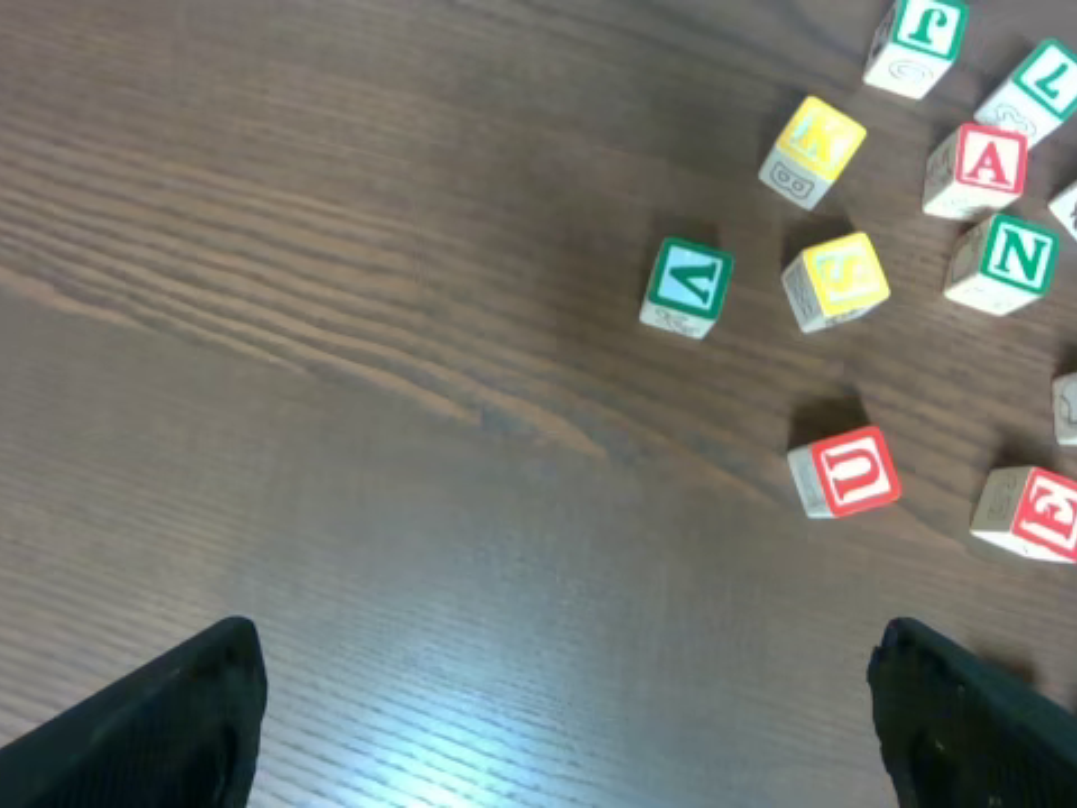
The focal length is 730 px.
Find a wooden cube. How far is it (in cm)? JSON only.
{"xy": [1037, 508], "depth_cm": 28.6}
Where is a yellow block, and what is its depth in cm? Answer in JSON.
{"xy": [822, 135], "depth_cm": 30.9}
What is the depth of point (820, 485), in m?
0.289
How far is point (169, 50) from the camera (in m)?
0.349
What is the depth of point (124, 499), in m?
0.316
